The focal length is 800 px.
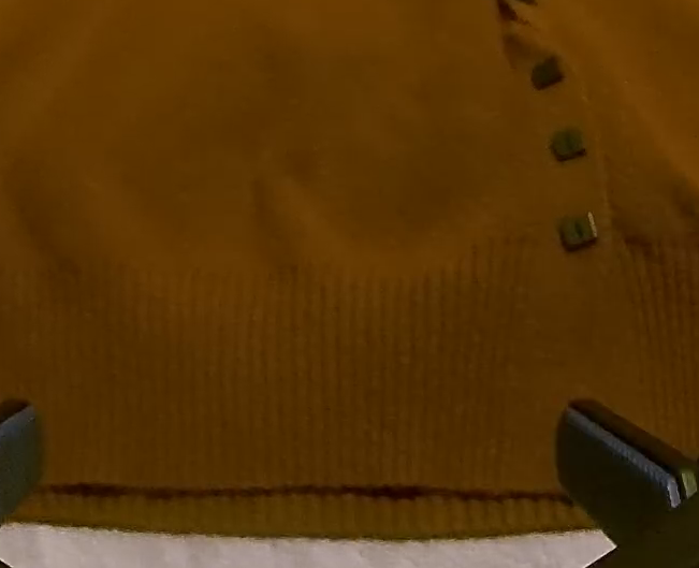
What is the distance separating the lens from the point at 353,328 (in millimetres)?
209

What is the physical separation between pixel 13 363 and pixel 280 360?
7.3cm

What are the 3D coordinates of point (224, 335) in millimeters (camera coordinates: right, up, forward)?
(-33, -14, 208)

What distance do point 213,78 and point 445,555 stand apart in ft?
0.55

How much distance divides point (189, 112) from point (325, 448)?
120mm

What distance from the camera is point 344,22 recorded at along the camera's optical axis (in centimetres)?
27.2

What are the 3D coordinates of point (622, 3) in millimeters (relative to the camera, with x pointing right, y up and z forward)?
(102, 101, 269)

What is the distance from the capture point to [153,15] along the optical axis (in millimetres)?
274

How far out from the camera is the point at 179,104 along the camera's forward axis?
0.25 m

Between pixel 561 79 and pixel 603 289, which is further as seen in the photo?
pixel 561 79

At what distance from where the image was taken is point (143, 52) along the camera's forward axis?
264mm

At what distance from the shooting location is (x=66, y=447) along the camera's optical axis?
196 millimetres

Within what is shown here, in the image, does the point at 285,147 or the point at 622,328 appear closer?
the point at 622,328

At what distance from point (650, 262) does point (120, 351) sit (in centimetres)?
14.7

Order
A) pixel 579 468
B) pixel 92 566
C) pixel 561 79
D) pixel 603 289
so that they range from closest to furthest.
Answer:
pixel 579 468, pixel 92 566, pixel 603 289, pixel 561 79

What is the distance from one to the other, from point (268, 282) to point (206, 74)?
8.6 centimetres

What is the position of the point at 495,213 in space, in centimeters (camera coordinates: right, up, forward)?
(4.1, 2.0, 22.3)

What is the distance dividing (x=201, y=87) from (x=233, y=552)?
149mm

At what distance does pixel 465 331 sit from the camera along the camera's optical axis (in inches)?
8.18

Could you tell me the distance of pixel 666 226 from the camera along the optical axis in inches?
8.58

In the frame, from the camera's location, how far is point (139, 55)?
0.26m

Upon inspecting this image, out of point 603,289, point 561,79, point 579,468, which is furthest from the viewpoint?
point 561,79

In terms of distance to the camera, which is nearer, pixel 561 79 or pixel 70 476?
pixel 70 476
